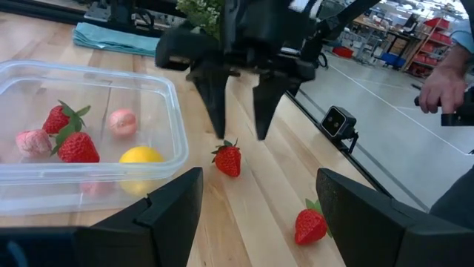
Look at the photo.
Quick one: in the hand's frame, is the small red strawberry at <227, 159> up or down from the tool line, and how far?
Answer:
Down 69 millimeters
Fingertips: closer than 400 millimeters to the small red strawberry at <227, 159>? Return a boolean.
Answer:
True
